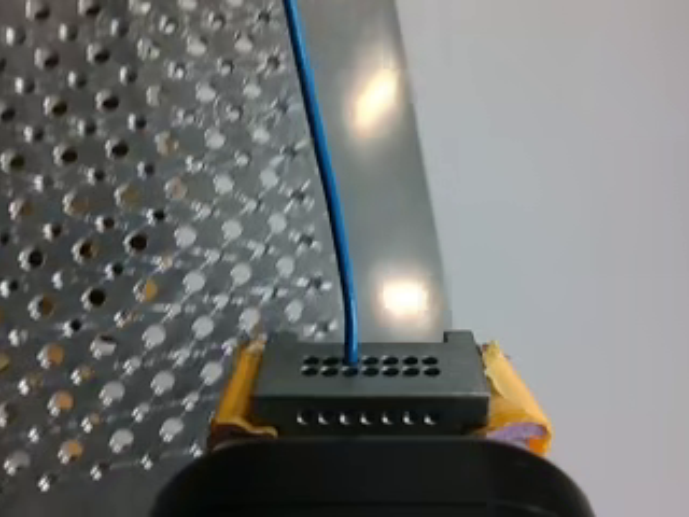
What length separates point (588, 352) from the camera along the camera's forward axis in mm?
335

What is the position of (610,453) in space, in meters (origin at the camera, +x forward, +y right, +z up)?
(0.337, 0.140, -0.103)

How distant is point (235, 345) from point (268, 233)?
0.050 metres

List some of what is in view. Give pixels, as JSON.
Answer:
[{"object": "black connector", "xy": [371, 378]}, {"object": "blue cable", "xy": [326, 173]}]

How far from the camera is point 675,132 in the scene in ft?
1.144

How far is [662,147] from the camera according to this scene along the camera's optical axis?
34.7cm

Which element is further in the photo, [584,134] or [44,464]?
[584,134]

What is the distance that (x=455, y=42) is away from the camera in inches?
12.57

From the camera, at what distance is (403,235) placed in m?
0.297

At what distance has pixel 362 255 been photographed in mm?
293

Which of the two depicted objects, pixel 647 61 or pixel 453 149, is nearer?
pixel 453 149

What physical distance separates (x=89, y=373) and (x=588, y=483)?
0.821 ft

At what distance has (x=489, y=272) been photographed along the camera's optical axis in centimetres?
32.3

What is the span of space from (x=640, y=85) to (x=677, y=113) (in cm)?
2.7

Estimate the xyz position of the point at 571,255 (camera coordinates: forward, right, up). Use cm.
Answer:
(33.4, 11.8, 0.2)

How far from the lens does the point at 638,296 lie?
1.127ft

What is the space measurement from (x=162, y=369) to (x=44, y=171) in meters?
0.093
